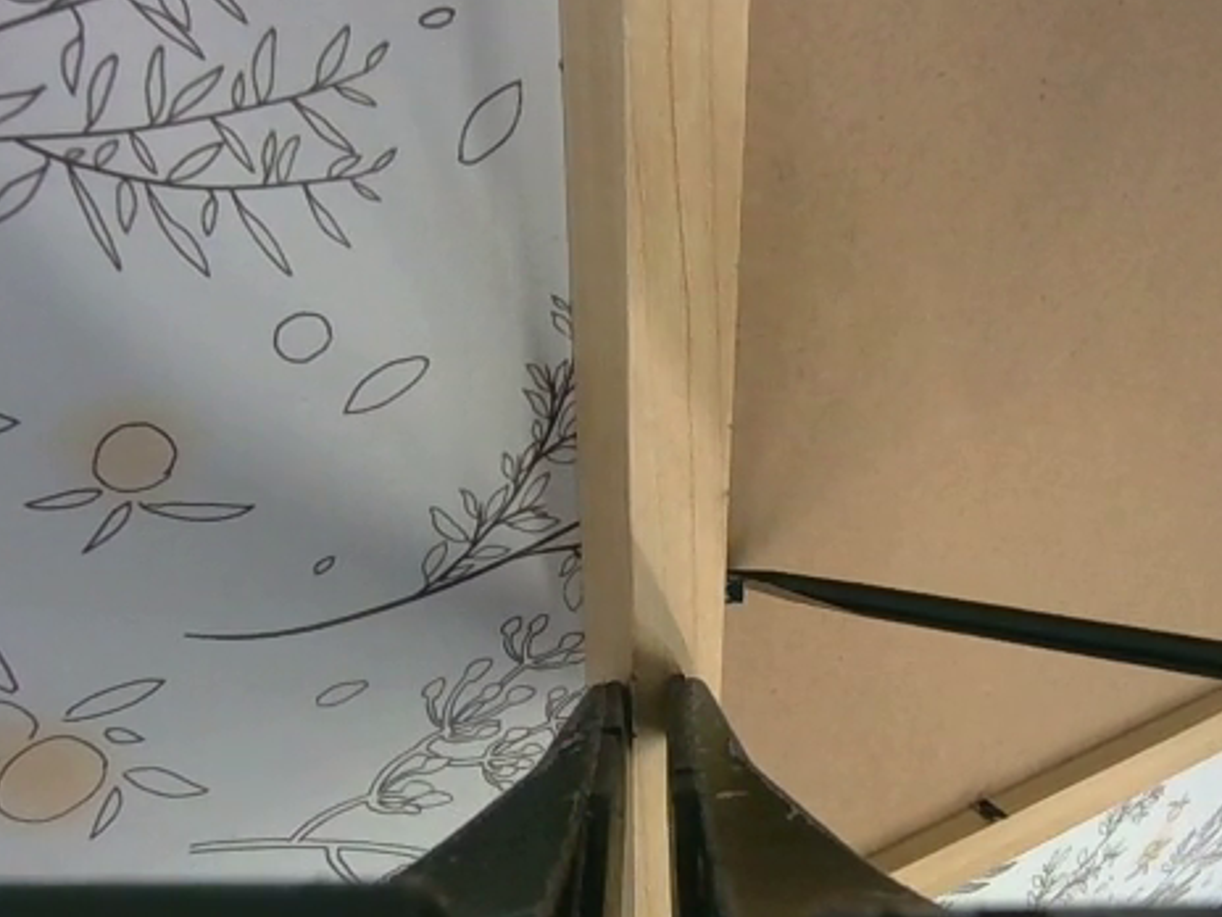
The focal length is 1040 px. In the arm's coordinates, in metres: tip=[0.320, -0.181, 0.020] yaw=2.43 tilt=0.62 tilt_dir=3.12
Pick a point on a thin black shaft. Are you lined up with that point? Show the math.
Thin black shaft: pixel (1107, 641)
Spot straight below the gripper: (608, 669)
Gap right in the picture ≈ 0.037 m
Gap up in the picture ≈ 0.024 m
Picture right, in the arm's axes = (cos(yaw), sin(yaw)) = (cos(2.43), sin(2.43)) = (-0.757, 0.653)
Picture up, in the arm's axes = (-sin(yaw), cos(yaw)) = (-0.653, -0.757)
Move = gap right · picture right + gap up · picture up = 0.037 · (-0.757, 0.653) + 0.024 · (-0.653, -0.757) = (-0.044, 0.006) m
Target = tip + move = (0.320, -0.181) + (-0.044, 0.006) = (0.276, -0.175) m
Length of the move = √((-0.044)² + 0.006²) = 0.044 m
Lined up (within 0.02 m)? 0.044 ≥ 0.02, so no
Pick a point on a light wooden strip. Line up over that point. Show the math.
Light wooden strip: pixel (651, 3)
Spot straight below the gripper: (608, 669)
Gap right in the picture ≈ 0.001 m
Gap up in the picture ≈ 0.089 m
Picture right, in the arm's axes = (cos(yaw), sin(yaw)) = (cos(2.43), sin(2.43)) = (-0.757, 0.653)
Picture up, in the arm's axes = (-sin(yaw), cos(yaw)) = (-0.653, -0.757)
Move = gap right · picture right + gap up · picture up = 0.001 · (-0.757, 0.653) + 0.089 · (-0.653, -0.757) = (-0.059, -0.067) m
Target = tip + move = (0.320, -0.181) + (-0.059, -0.067) = (0.261, -0.248) m
Length of the move = √((-0.059)² + (-0.067)²) = 0.089 m
Lined up before moving (within 0.02 m)? 0.089 ≥ 0.02, so no
